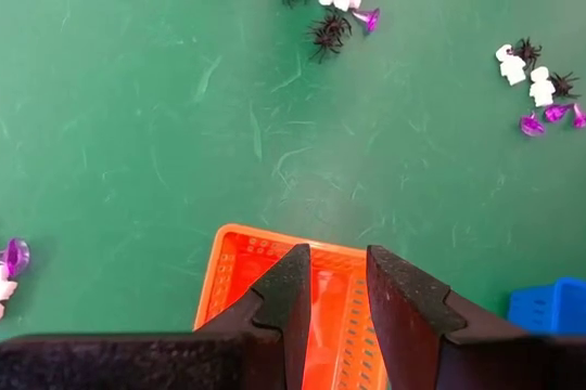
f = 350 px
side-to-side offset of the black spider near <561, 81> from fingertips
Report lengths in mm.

Approximately 227 millimeters to the right.

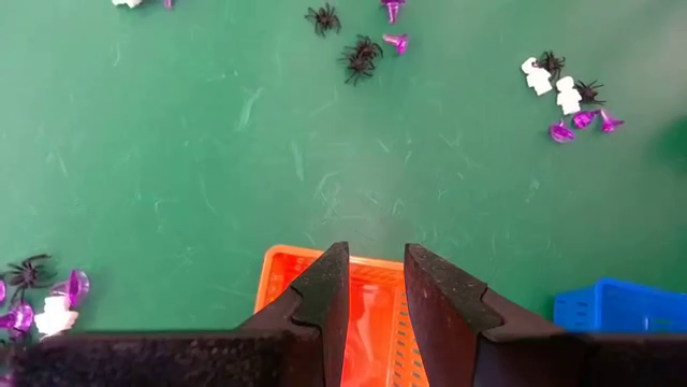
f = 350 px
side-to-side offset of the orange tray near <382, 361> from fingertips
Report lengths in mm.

Approximately 16 millimeters to the right.

